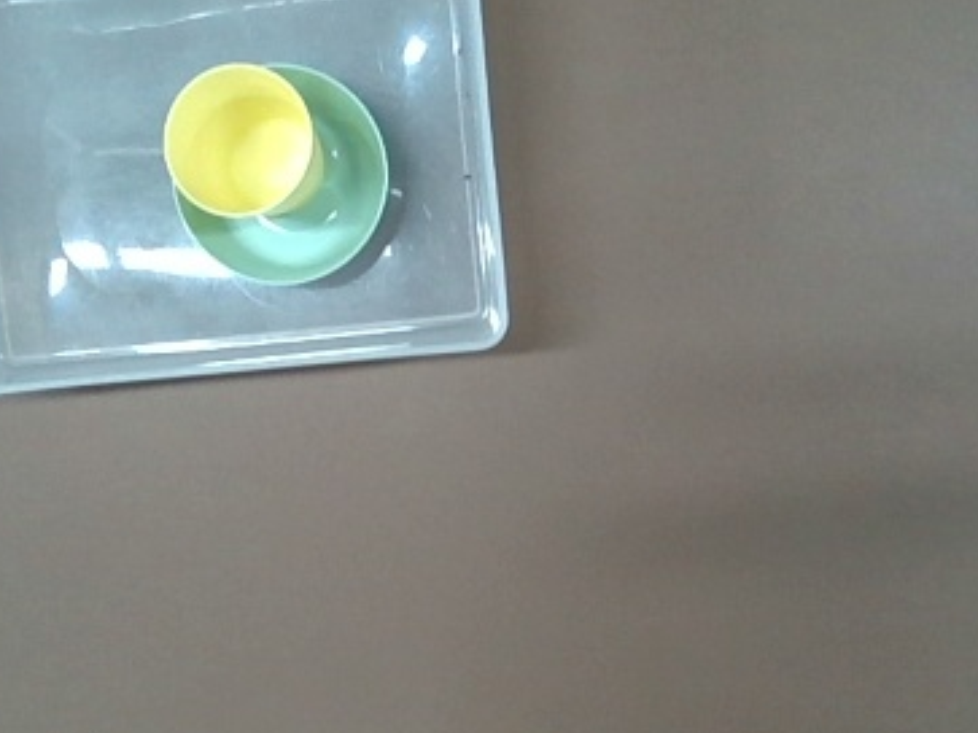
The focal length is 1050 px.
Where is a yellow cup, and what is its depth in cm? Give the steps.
Position in the image: (241, 130)
Edges: (230, 67), (252, 216)
Apparent size = √((252 − 230)² + (216 − 67)²) = 151 px
Physical size ≈ 7.5 cm
Distance = focal length × physical size ÷ apparent size = 1050 × 7.5 ÷ 151 = 52.2 cm
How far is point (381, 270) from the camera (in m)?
0.619
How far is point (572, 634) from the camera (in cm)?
63.5
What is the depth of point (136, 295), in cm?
62.4
